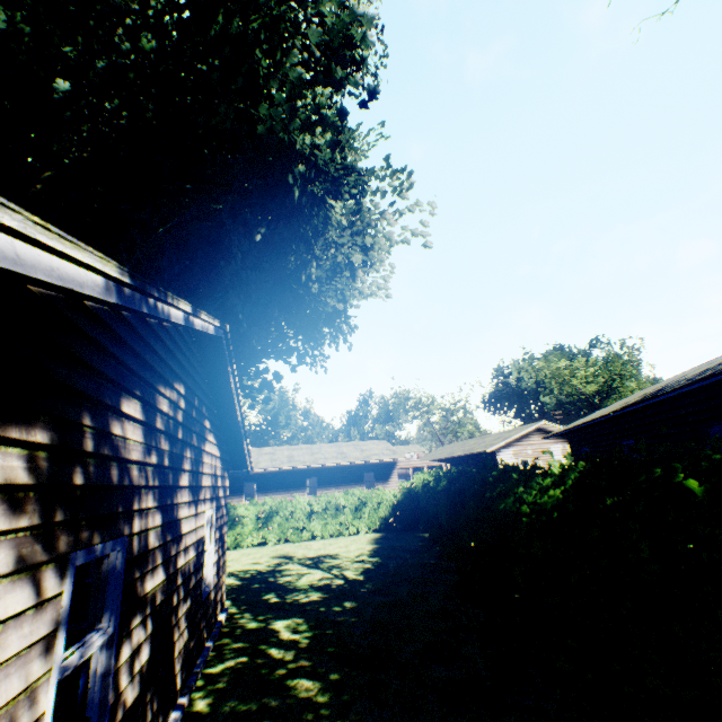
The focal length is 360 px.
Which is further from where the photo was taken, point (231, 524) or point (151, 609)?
point (231, 524)

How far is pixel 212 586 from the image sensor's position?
7.76 meters

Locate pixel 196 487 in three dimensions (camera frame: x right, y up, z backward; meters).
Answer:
(-2.99, -2.31, -6.57)

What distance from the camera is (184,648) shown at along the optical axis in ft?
18.4

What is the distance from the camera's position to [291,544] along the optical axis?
1945 centimetres

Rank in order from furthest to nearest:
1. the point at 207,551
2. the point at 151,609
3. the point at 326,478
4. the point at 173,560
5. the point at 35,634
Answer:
the point at 326,478 → the point at 207,551 → the point at 173,560 → the point at 151,609 → the point at 35,634

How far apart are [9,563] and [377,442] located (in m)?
35.8

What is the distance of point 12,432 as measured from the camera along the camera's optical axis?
6.97ft

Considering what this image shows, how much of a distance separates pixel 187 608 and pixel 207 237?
12.6 meters

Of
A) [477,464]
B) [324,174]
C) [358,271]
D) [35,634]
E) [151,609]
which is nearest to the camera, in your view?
[35,634]

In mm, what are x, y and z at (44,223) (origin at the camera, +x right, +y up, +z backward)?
(-1305, 565, -1488)

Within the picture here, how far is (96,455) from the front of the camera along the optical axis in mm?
3068

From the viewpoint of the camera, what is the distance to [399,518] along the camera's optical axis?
21.2 m

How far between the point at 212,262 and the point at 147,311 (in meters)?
11.9

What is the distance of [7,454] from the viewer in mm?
2080

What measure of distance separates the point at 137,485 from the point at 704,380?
1083 centimetres

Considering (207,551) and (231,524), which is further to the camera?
(231,524)

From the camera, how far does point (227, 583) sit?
12383mm

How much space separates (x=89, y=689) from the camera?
10.5ft

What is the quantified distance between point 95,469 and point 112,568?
118cm

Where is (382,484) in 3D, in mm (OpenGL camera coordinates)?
(1939, -10886, -31812)

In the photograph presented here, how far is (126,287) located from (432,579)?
11.5 meters

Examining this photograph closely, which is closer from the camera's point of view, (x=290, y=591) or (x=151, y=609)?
(x=151, y=609)
